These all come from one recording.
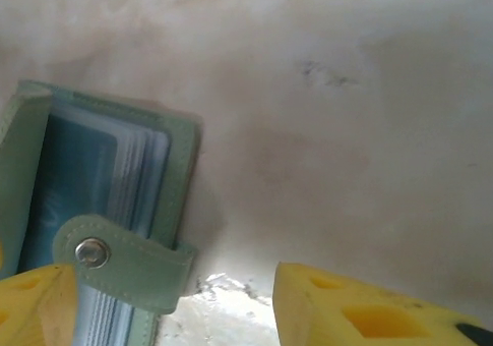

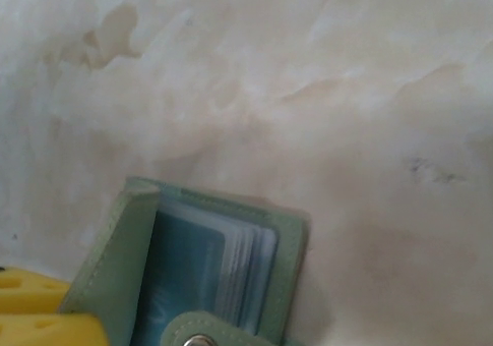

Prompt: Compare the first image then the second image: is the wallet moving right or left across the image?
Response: right

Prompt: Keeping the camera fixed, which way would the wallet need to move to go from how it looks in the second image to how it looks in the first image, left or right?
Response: left

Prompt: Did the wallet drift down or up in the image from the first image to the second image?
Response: down

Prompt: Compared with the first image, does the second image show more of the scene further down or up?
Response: up

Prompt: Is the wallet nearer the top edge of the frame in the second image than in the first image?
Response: no

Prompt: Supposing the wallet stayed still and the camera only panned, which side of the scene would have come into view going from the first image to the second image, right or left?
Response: left

